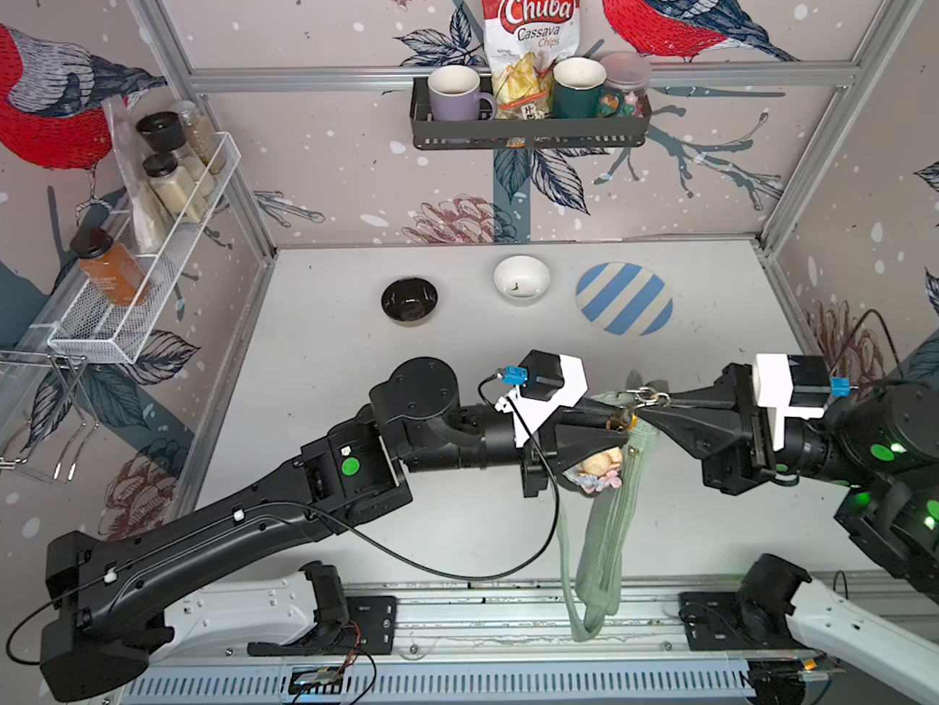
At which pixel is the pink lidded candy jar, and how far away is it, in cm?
(628, 70), 86.2 cm
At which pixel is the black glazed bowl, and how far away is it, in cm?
(409, 302), 108.3 cm
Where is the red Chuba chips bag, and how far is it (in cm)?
(530, 3), 79.2 cm
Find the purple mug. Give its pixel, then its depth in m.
(455, 95), 0.821 m
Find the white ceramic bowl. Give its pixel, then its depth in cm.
(522, 280), 113.7 cm
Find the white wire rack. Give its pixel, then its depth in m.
(130, 303), 0.663 m
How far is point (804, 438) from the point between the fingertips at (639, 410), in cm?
13.7
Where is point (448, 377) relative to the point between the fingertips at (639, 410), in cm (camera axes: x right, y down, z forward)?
-16.5, -3.6, -3.9
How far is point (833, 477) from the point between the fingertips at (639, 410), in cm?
17.4
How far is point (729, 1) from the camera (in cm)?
88.5
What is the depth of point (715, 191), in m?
1.213
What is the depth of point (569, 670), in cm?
71.8
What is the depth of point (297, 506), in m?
0.432
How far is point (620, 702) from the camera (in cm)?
69.8
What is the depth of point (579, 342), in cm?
107.5
